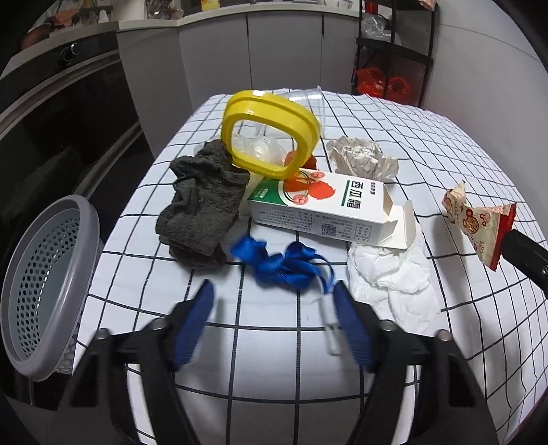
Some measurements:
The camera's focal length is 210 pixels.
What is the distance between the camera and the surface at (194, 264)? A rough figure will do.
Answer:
roughly 135 millimetres
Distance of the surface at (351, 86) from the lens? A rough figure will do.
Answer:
roughly 826 millimetres
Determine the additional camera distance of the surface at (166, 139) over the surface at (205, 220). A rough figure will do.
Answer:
roughly 651 millimetres
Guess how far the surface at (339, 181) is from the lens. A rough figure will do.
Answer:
roughly 154 millimetres
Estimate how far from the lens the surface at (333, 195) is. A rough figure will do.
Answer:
roughly 143 millimetres
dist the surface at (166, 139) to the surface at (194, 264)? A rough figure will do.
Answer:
roughly 868 millimetres
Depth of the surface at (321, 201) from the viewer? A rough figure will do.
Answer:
roughly 141 millimetres
